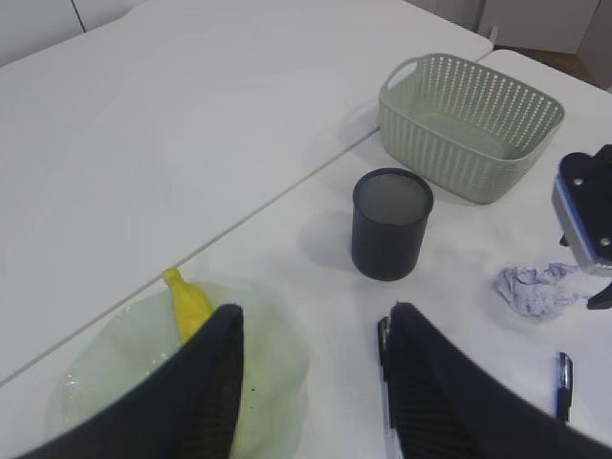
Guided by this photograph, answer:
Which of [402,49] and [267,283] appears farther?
[402,49]

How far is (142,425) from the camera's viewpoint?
69mm

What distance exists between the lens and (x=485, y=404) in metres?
0.07

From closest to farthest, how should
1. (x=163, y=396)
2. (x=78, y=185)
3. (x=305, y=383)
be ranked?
1. (x=163, y=396)
2. (x=305, y=383)
3. (x=78, y=185)

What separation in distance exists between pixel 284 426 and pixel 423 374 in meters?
0.40

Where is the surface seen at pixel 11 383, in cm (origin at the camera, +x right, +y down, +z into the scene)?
(-29.8, 17.2, 47.8)

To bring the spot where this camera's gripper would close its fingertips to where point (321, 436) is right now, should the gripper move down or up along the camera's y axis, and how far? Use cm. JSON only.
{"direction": "down", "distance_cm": 17.4}

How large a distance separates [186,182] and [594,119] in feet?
1.97

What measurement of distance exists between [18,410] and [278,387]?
0.26 m

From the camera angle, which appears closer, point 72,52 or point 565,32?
point 72,52

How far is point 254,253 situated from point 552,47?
1840mm

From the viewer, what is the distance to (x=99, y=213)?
2.022 feet

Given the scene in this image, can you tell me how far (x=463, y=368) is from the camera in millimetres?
86

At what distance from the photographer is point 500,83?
2.078ft

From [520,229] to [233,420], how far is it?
0.55 meters

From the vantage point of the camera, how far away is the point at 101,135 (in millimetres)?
712

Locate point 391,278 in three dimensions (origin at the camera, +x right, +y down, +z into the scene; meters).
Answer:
(0.096, 0.074, 0.535)

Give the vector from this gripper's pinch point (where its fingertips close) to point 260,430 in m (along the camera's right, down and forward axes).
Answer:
(-0.044, 0.165, 0.308)

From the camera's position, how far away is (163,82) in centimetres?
79.3

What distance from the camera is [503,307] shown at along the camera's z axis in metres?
0.51

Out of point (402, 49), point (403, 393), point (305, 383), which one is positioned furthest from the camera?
point (402, 49)

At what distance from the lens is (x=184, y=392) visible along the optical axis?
0.08m

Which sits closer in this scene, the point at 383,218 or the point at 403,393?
the point at 403,393

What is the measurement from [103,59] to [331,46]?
0.40m

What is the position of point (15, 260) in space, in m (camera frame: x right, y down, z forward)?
(-0.352, 0.057, 0.573)

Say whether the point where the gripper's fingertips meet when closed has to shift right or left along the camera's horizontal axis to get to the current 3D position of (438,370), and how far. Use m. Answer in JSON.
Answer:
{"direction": "right", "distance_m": 0.021}

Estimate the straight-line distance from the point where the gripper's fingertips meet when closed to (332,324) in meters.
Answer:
0.40
